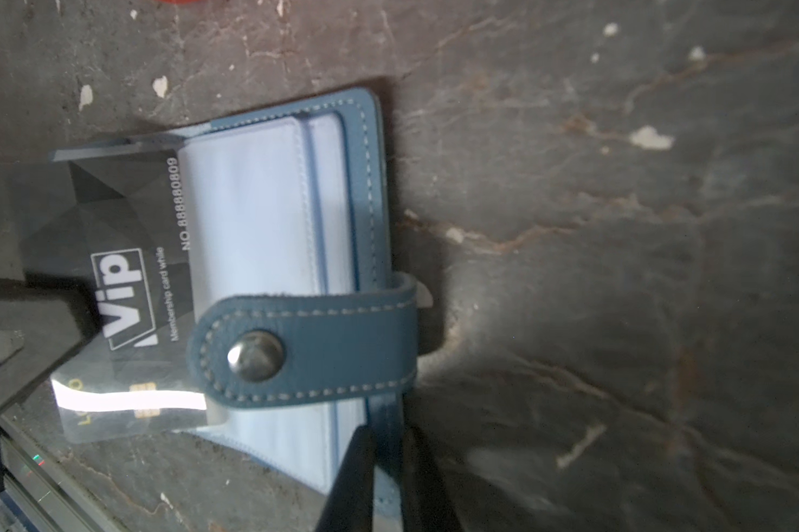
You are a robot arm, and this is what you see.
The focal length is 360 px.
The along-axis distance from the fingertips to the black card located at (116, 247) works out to 41mm.
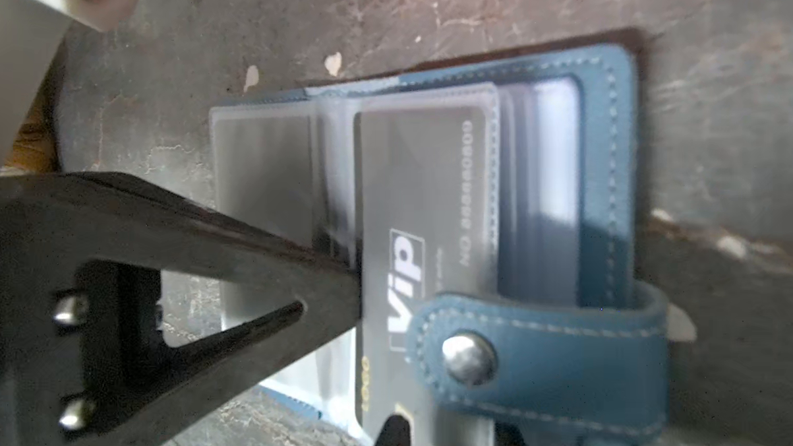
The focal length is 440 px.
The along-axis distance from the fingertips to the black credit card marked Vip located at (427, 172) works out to 28mm.
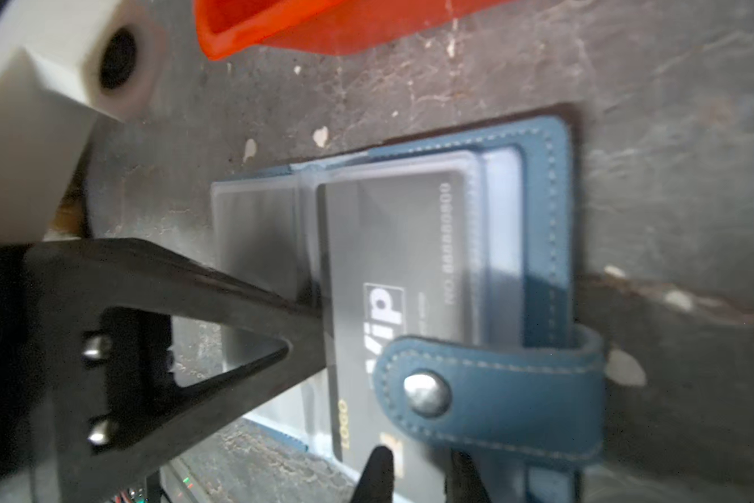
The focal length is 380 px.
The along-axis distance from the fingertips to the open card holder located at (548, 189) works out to 15mm.
